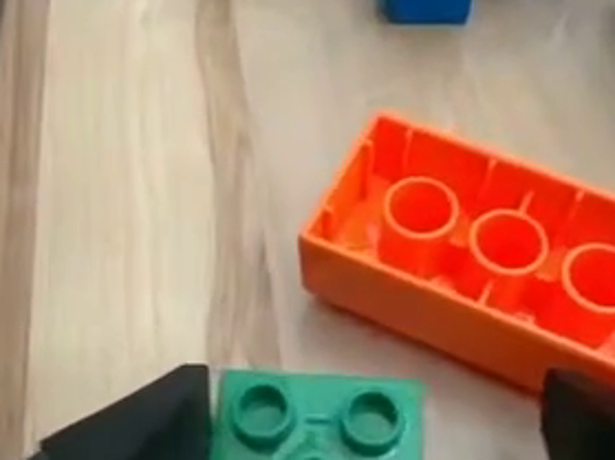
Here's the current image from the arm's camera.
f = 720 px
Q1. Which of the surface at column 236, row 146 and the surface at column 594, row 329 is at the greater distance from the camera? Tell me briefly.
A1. Probably the surface at column 236, row 146.

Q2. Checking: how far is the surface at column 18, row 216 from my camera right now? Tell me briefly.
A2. I'd say 14.2 cm.

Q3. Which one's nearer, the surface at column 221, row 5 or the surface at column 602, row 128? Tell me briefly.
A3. The surface at column 602, row 128 is the nearer one.

